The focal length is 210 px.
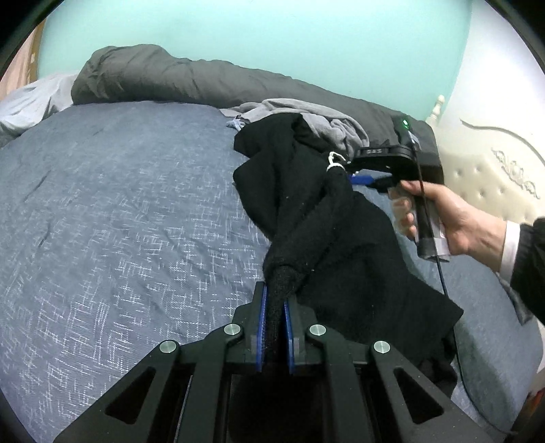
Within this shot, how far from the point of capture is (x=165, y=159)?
1.021 ft

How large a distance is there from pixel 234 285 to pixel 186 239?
0.239ft

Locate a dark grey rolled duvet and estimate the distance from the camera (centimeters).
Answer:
(191, 75), 53.8 centimeters

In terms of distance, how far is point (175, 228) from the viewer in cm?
21.4

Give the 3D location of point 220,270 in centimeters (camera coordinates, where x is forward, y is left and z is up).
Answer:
(19.5, 5.0, -3.7)

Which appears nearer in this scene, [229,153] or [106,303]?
[106,303]

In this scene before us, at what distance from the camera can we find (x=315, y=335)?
7.2cm

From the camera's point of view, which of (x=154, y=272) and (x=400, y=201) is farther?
(x=400, y=201)

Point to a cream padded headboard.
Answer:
(491, 164)

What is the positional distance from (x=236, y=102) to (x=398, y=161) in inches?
23.47

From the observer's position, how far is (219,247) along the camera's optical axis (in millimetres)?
214

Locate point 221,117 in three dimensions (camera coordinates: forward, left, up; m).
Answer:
(0.572, 0.160, 0.359)

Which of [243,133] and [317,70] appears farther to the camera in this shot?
[317,70]

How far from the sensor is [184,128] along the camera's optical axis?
440 mm

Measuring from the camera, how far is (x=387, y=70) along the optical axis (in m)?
0.792

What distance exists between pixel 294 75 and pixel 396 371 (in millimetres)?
1130

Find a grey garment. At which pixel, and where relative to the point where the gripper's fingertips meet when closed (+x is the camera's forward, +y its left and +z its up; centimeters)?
(317,118), offset (39.4, -12.6, 35.8)

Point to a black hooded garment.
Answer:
[344,245]

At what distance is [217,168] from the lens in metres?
0.335

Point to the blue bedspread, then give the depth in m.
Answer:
(119,204), 0.207 m

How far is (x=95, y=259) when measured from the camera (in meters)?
0.146

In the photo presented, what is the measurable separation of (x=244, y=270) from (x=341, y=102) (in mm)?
862
